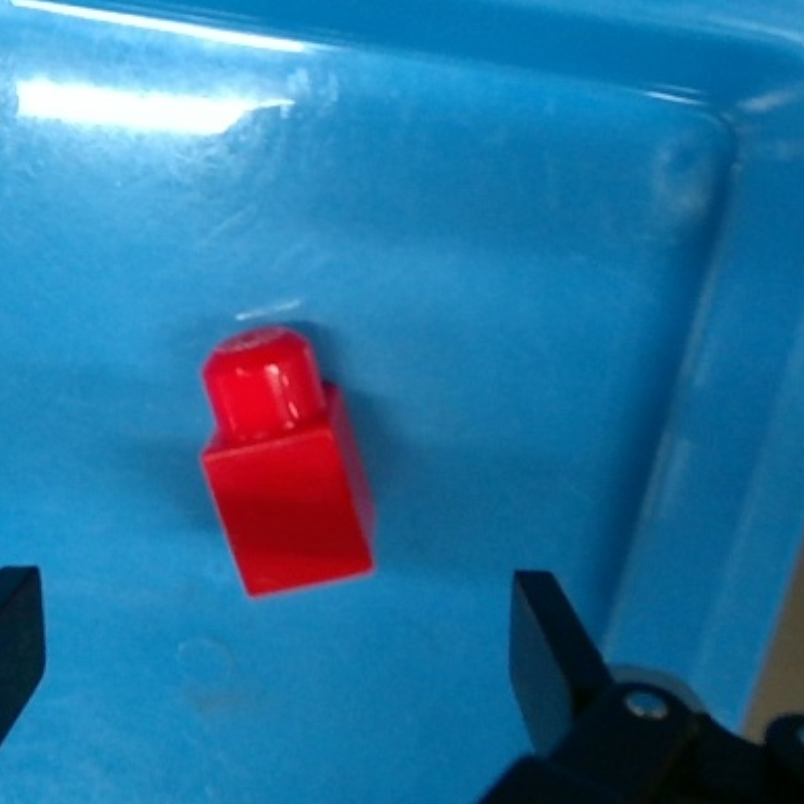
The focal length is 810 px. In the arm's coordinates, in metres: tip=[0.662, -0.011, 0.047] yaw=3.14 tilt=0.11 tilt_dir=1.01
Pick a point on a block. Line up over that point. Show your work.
Block: at (281, 468)
Spot straight below the gripper: (288, 562)
Error right in the picture ≈ -0.001 m
Error up in the picture ≈ 0.023 m
Picture right, in the arm's axes = (cos(yaw), sin(yaw)) = (cos(3.14), sin(3.14)) = (-1.000, 0.002)
Picture up, in the arm's axes = (-sin(yaw), cos(yaw)) = (-0.002, -1.000)
Move = error right × picture right + error up × picture up = -0.001 × (-1.000, 0.002) + 0.023 × (-0.002, -1.000) = (0.001, -0.023) m
Goal = tip + move = (0.662, -0.011) + (0.001, -0.023) = (0.663, -0.034) m
Length of the move = √(0.001² + (-0.023)²) = 0.023 m
Already lined up (within 0.02 m)? 0.023 ≥ 0.02, so no
